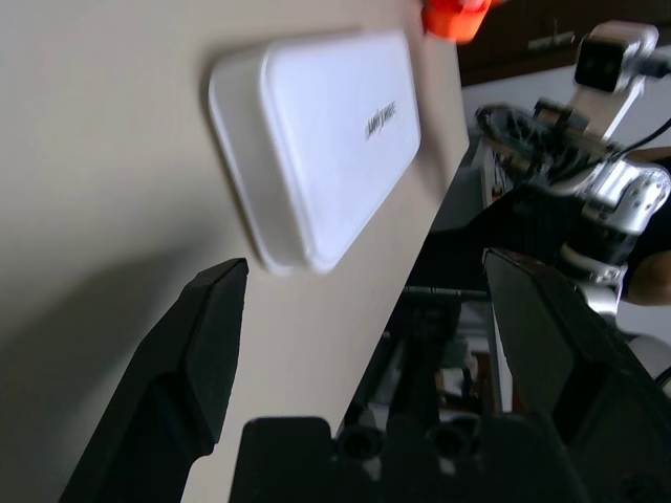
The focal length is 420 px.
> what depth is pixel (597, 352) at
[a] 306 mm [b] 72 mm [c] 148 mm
[b] 72 mm
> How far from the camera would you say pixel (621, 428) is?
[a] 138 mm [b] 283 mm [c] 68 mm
[c] 68 mm
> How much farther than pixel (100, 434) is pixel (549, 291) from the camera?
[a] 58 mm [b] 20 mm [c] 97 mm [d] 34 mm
[b] 20 mm
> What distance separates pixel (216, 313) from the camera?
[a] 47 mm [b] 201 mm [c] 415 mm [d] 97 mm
[d] 97 mm
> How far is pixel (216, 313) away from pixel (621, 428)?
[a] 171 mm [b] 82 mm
[b] 82 mm
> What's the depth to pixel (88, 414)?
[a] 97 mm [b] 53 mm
[a] 97 mm
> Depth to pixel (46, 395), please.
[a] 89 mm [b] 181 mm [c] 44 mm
[a] 89 mm
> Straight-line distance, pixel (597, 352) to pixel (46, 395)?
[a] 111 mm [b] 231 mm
[a] 111 mm
